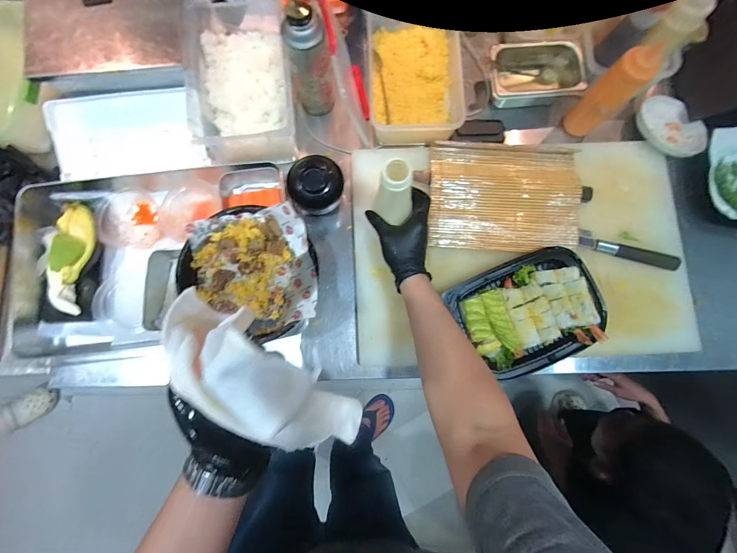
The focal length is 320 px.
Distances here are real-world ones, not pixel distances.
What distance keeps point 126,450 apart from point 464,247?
1.637 meters

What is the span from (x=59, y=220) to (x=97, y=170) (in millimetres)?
108

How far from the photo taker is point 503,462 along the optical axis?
0.307 metres

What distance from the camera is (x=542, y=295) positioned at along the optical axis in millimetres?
535

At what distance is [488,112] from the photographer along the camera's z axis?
629mm

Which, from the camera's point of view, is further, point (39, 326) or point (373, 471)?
point (373, 471)

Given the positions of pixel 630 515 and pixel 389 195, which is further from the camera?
pixel 630 515

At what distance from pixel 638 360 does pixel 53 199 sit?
1.055 meters

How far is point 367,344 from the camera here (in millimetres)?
557

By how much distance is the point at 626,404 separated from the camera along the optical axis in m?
1.229

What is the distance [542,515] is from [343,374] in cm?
35.6

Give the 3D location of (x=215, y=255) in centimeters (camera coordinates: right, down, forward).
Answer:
(-24.5, -3.3, 51.8)

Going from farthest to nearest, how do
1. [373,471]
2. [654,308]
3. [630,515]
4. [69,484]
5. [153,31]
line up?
[69,484]
[373,471]
[630,515]
[654,308]
[153,31]

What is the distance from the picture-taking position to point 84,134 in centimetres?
56.2

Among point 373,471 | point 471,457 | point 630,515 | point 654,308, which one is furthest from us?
point 373,471

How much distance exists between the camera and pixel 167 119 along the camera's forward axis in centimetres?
55.6

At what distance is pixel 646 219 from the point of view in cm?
57.8

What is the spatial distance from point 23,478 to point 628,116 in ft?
7.338

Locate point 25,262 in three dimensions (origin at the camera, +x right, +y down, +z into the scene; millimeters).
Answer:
(-564, -23, 534)

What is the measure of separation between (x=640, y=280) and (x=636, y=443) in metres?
0.342

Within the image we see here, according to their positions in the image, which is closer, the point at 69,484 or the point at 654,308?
the point at 654,308

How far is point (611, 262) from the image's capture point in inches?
22.43

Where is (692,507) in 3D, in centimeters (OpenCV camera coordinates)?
(61.6, 43.8, 61.6)
